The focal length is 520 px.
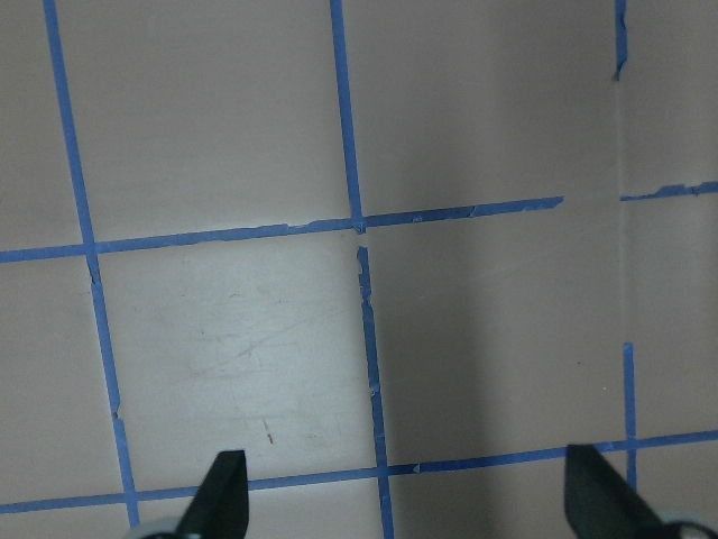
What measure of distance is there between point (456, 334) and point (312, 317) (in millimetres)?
134

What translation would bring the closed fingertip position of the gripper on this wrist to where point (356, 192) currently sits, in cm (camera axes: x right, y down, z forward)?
(-1.8, -12.8, 30.2)

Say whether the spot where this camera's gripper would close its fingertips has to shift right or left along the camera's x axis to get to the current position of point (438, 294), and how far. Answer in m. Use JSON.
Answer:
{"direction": "right", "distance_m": 0.057}

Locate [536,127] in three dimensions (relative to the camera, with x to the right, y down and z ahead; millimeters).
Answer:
(154, -127, 459)

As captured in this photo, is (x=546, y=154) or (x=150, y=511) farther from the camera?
(x=150, y=511)

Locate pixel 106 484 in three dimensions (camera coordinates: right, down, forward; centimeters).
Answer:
(-24.3, 20.2, 49.3)

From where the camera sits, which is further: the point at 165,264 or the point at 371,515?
the point at 371,515

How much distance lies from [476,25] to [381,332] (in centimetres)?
28.2

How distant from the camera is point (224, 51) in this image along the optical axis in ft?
1.456

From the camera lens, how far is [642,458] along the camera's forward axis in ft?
1.653

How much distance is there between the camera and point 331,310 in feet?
1.562

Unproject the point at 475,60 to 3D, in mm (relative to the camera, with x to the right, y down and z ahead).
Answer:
(98, -183, 450)

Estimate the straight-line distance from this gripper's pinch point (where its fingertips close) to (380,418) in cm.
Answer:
34.1

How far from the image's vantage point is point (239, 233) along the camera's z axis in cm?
46.4

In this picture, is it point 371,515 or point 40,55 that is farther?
point 371,515

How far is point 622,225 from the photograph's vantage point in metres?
0.473

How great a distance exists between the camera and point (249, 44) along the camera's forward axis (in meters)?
0.444

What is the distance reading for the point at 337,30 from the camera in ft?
1.457

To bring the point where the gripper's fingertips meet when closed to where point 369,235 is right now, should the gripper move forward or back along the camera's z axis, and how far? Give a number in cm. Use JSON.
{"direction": "forward", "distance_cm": 30.7}

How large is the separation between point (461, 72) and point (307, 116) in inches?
5.46

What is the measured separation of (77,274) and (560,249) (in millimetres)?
436

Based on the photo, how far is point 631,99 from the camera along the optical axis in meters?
0.458

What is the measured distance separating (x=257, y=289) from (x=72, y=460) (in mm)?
242

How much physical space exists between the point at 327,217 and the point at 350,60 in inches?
5.36

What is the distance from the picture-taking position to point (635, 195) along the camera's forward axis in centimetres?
46.9
